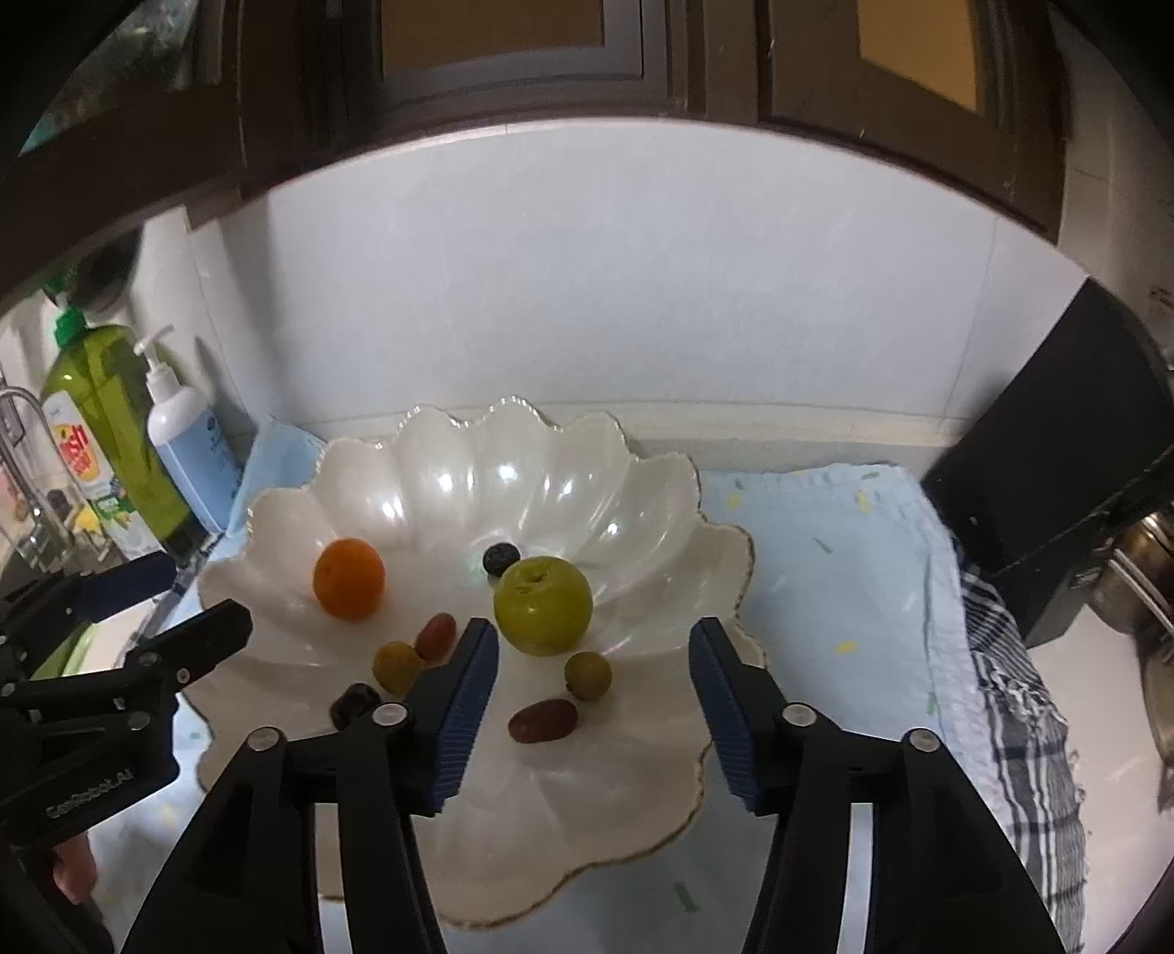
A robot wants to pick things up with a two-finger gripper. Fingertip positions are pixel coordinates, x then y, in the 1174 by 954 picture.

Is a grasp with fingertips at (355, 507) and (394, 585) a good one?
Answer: No

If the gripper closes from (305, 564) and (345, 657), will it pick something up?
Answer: No

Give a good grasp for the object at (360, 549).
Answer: [[310, 619], [398, 556]]

